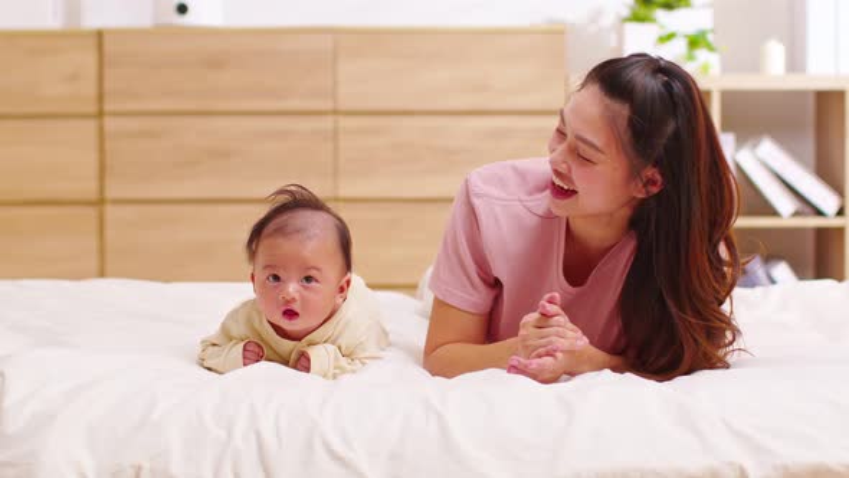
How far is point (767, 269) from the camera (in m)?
4.016
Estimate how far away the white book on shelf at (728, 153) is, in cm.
398.6
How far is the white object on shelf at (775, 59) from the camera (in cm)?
401.2
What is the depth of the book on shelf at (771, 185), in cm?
400.8
